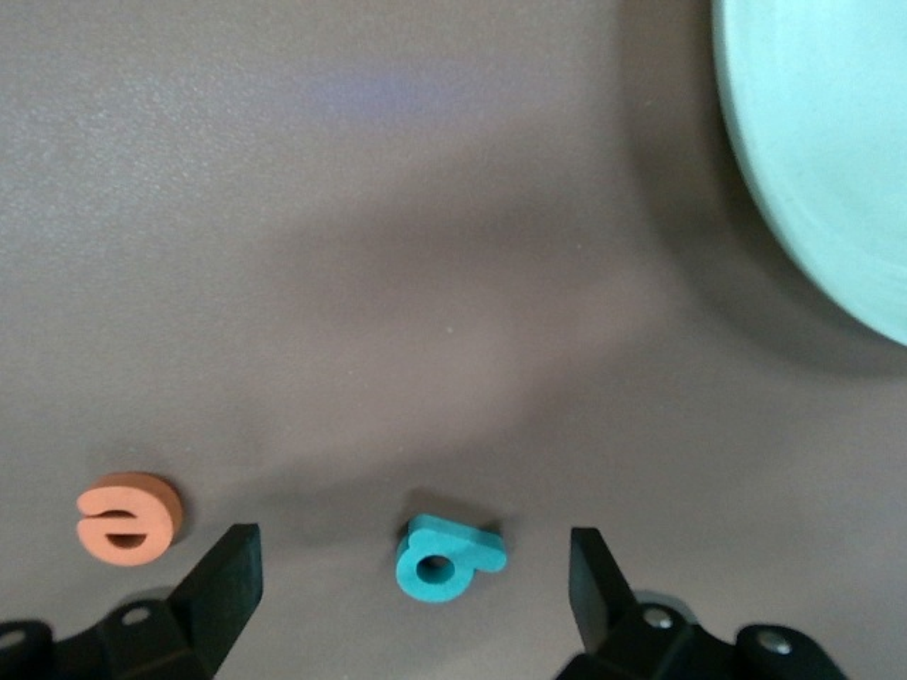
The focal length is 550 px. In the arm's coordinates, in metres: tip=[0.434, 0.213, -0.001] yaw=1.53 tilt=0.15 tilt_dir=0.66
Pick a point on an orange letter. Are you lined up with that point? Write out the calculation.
Orange letter: at (131, 523)
Going straight down, the gripper lands at: (420, 541)
Offset right in the picture ≈ -0.080 m
Offset up in the picture ≈ 0.013 m
Picture right, in the arm's axes = (cos(yaw), sin(yaw)) = (cos(1.53), sin(1.53)) = (0.041, 0.999)
Picture up, in the arm's axes = (-sin(yaw), cos(yaw)) = (-0.999, 0.041)
Move = offset right × picture right + offset up × picture up = -0.080 × (0.041, 0.999) + 0.013 × (-0.999, 0.041) = (-0.016, -0.079) m
Target = tip + move = (0.434, 0.213) + (-0.016, -0.079) = (0.418, 0.134) m
Distance to move = √((-0.016)² + (-0.079)²) = 0.081 m
Lined up (within 0.02 m)? 0.081 ≥ 0.02, so no
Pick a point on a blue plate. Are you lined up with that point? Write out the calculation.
Blue plate: at (811, 71)
Going straight down, the gripper lands at: (420, 541)
Offset right in the picture ≈ 0.106 m
Offset up in the picture ≈ 0.130 m
Picture right, in the arm's axes = (cos(yaw), sin(yaw)) = (cos(1.53), sin(1.53)) = (0.041, 0.999)
Picture up, in the arm's axes = (-sin(yaw), cos(yaw)) = (-0.999, 0.041)
Move = offset right × picture right + offset up × picture up = 0.106 × (0.041, 0.999) + 0.130 × (-0.999, 0.041) = (-0.126, 0.111) m
Target = tip + move = (0.434, 0.213) + (-0.126, 0.111) = (0.308, 0.324) m
Distance to move = √((-0.126)² + 0.111²) = 0.168 m
Lined up (within 0.02 m)? 0.168 ≥ 0.02, so no
